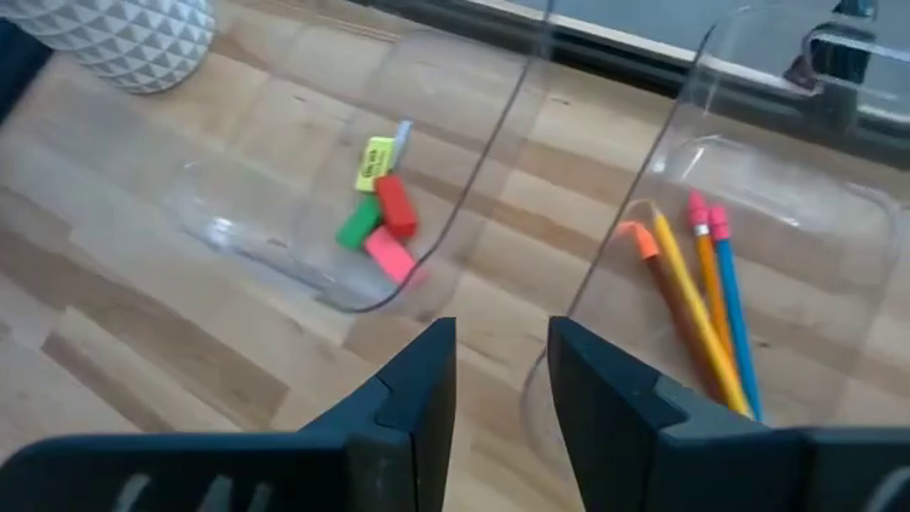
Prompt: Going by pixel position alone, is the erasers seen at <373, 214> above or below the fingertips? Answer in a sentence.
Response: In the 2D image, the erasers seen at <373, 214> is above the fingertips.

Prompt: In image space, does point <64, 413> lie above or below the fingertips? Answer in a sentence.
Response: In the photo, point <64, 413> is below the fingertips.

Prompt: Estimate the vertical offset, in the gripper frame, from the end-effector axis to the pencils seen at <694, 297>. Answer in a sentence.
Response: The gripper's vertical error to the pencils seen at <694, 297>, expressed in its own frame, is 0.072 metres down.

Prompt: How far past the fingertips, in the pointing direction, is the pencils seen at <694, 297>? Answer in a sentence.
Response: The remaining forward travel before the fingers are even with the pencils seen at <694, 297> is 0.173 metres.

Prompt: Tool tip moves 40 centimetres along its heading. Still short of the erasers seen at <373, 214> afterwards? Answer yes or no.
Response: No

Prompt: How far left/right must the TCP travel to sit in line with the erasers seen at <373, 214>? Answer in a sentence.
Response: The horizontal offset in the image from the tool tip to the erasers seen at <373, 214> is 0.081 metres to the left.

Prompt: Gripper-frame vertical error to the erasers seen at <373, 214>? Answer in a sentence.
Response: For the arm to point straight at the erasers seen at <373, 214>, its up/down shift in the tool frame is 0.038 metres down.

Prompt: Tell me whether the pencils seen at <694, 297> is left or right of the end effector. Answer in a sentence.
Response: To reach the pencils seen at <694, 297>, the hand has to go right.

